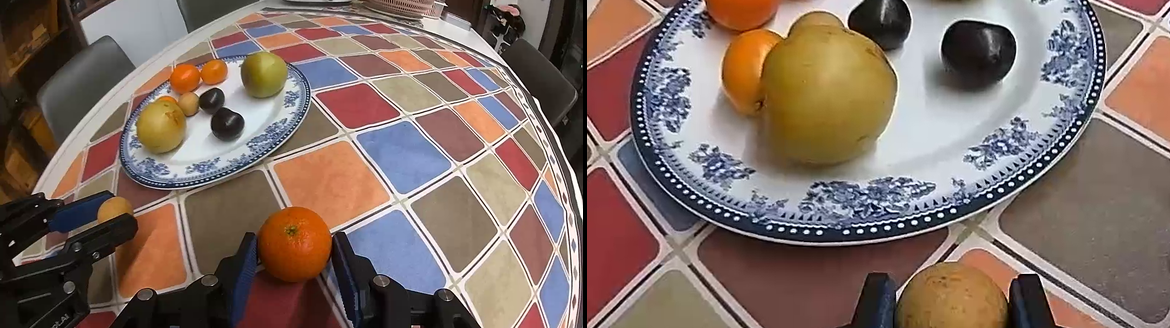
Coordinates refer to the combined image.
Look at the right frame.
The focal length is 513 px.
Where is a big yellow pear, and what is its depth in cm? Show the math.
Location: (830, 98)
Endpoints: (781, 159), (864, 38)
Apparent size = √((864 − 781)² + (159 − 38)²) = 147 px
Real size ≈ 5.0 cm
Depth = focal length × real size ÷ apparent size = 513 × 5.0 ÷ 147 = 17.4 cm
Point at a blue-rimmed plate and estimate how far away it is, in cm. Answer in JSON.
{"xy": [1046, 144], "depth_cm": 18.0}
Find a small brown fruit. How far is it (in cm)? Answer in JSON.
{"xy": [952, 320], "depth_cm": 10.9}
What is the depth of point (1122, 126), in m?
0.201
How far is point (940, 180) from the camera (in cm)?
17.3
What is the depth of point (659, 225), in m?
0.173
